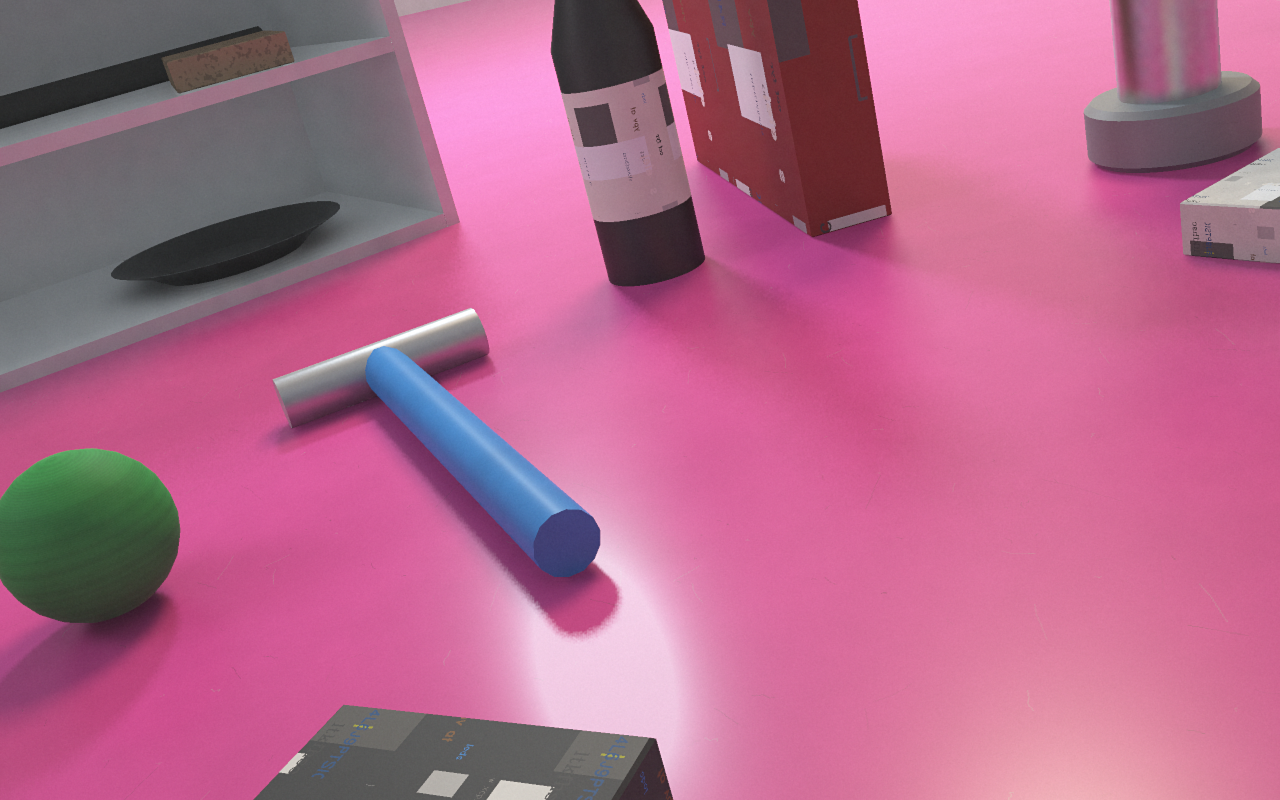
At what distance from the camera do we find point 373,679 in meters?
0.39

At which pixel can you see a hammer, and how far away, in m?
(451, 433), 0.507 m

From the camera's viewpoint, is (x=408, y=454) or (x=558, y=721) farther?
(x=408, y=454)

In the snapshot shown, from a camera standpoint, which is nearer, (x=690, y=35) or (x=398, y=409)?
(x=398, y=409)

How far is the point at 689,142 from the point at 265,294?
389 millimetres

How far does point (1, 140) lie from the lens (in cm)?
88.1

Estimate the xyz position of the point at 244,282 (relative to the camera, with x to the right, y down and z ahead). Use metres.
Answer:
(-0.299, -0.089, 0.928)

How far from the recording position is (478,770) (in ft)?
0.75

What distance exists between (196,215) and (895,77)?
668 millimetres

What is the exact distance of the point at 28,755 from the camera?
0.40 meters

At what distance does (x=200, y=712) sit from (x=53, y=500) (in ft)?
0.34

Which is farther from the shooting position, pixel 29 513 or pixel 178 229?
pixel 178 229

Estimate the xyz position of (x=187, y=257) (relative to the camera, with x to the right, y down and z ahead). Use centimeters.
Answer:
(-38.4, -12.1, 104.2)

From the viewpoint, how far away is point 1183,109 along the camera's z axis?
26.22 inches

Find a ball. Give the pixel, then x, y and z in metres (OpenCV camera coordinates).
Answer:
(86, 535), at (-0.199, 0.049, 0.442)

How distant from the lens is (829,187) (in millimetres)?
718

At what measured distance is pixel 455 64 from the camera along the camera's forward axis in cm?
229.1

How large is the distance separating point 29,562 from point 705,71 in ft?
1.92

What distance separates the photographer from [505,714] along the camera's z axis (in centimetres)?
35.9
